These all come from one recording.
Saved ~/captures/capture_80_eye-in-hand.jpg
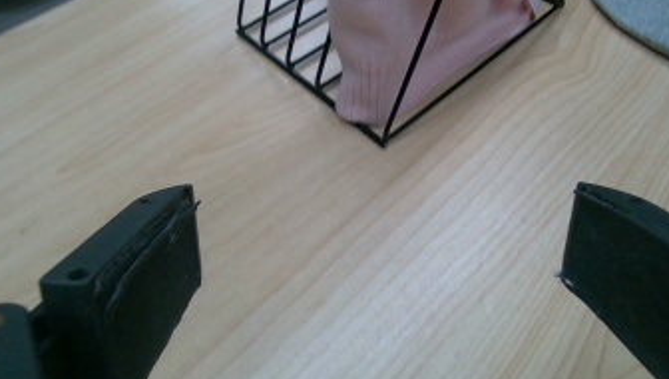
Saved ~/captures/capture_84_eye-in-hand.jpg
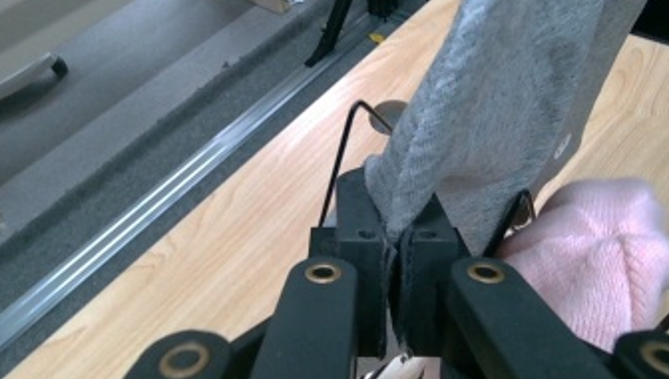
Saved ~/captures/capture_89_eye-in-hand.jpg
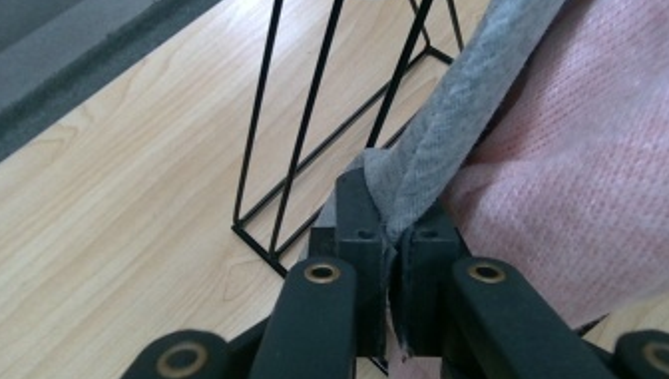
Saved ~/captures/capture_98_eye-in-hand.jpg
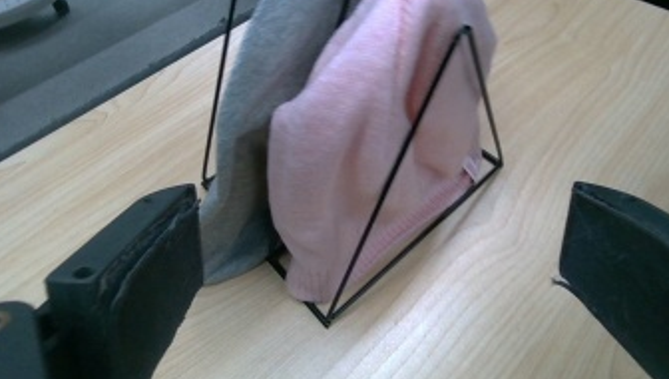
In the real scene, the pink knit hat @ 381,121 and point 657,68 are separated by 37.6 centimetres, point to point.
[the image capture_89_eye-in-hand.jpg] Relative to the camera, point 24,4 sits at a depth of 127.3 centimetres.
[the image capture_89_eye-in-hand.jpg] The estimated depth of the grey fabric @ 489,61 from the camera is 7.4 centimetres.
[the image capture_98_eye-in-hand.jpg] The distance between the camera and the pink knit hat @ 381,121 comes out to 17.8 centimetres.
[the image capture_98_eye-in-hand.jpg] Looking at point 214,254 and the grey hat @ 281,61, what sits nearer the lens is the grey hat @ 281,61.
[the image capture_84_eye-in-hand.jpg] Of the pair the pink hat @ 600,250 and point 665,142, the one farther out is point 665,142.
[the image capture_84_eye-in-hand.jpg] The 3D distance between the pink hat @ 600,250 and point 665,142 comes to 32.7 centimetres.
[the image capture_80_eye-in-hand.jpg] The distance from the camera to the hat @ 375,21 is 21.2 centimetres.
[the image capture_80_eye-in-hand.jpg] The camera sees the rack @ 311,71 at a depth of 30.1 centimetres.
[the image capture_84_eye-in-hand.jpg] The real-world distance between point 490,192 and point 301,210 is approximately 25.5 centimetres.
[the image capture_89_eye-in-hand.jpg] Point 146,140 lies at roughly 29.0 centimetres from the camera.
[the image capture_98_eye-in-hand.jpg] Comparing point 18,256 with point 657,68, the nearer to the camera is point 18,256.
